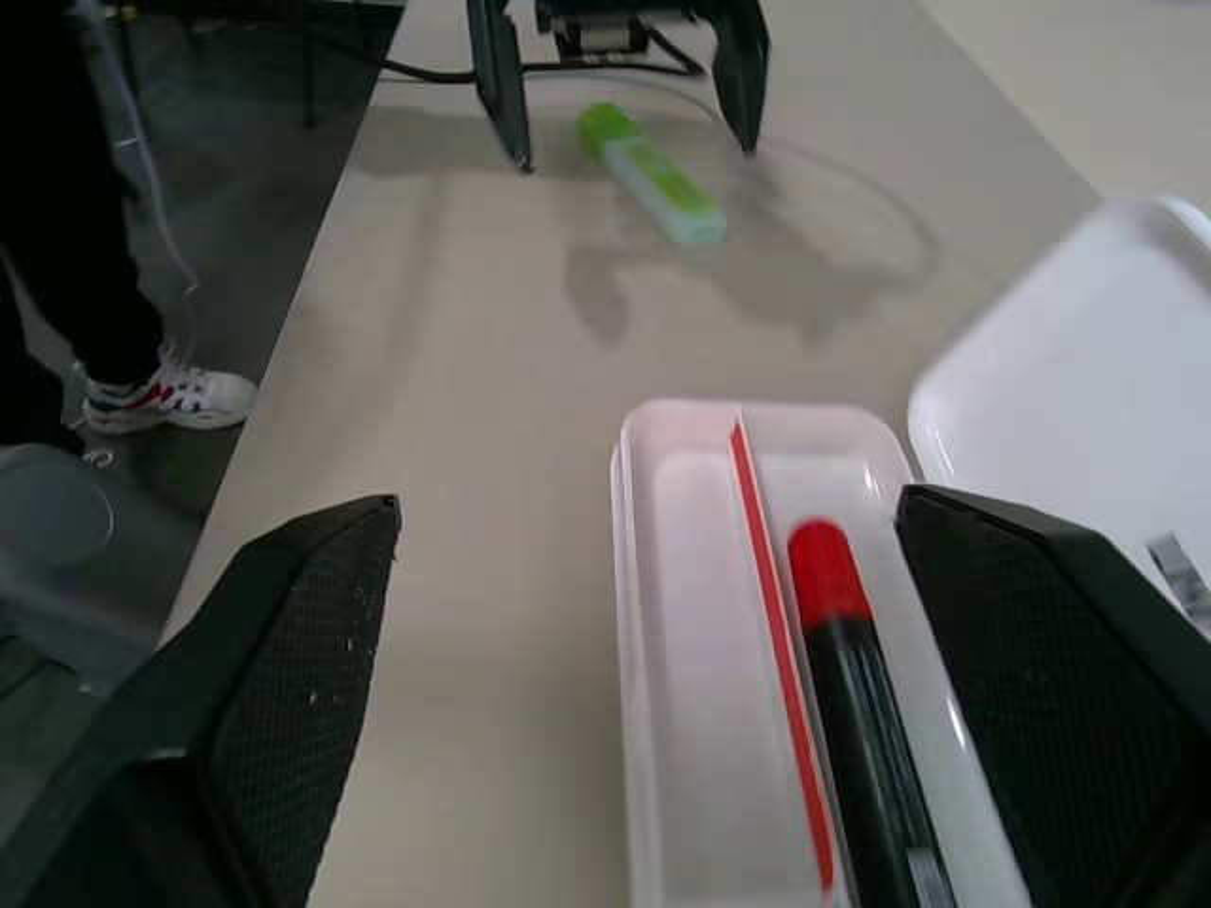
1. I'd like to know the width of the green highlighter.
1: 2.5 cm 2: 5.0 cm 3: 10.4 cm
1
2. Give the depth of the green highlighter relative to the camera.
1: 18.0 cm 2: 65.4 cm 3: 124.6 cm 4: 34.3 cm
4
